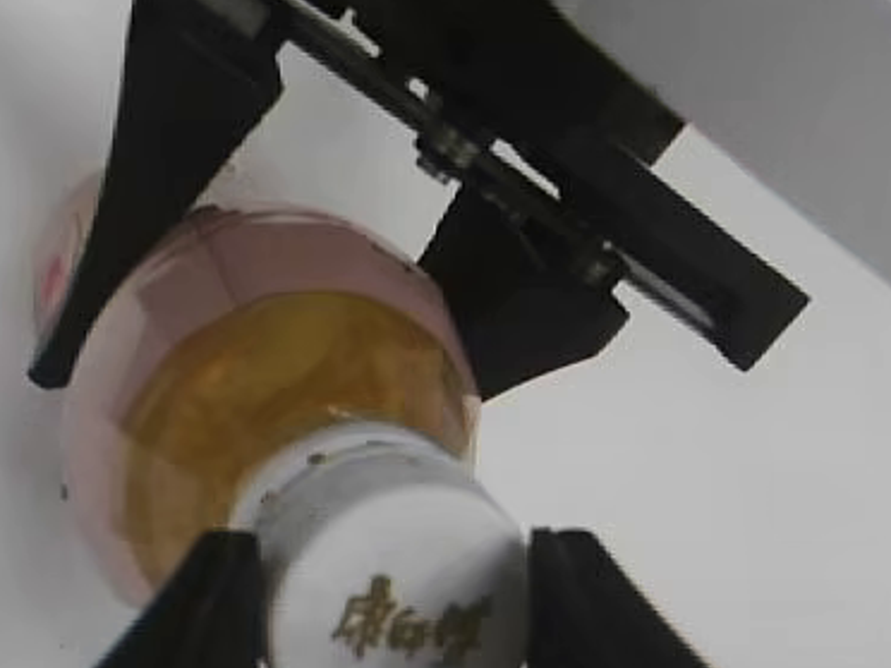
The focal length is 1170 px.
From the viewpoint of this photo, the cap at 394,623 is 11.3 cm away.
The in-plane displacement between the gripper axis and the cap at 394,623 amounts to 0.1 cm left and 0.5 cm up.
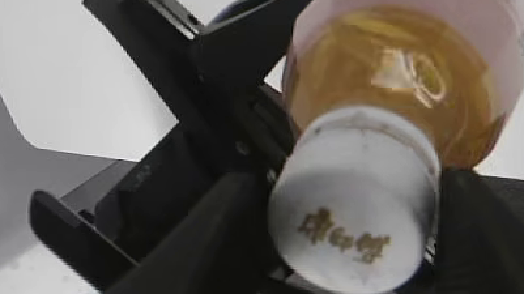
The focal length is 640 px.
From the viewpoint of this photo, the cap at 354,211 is 10.9 cm away.
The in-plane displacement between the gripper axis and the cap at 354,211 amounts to 0.1 cm right and 0.9 cm up.
